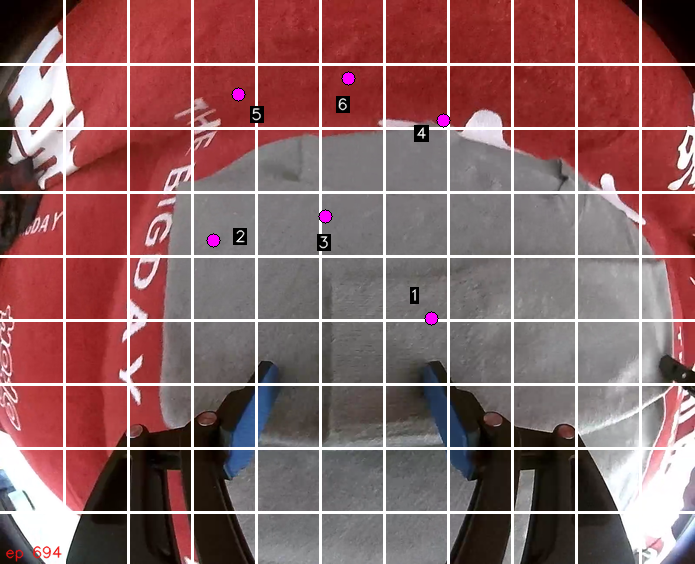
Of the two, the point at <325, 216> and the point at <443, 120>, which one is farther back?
The point at <443, 120> is the more distant one.
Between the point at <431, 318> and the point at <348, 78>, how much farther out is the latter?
Looks like 1.0 inches.
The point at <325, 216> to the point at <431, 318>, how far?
~3.0 inches
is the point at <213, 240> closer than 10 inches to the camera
Yes
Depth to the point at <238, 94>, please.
6.0 inches from the camera.
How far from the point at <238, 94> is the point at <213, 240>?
Close to 5.1 inches.
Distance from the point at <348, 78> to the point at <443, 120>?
Straight line: 3.4 inches.
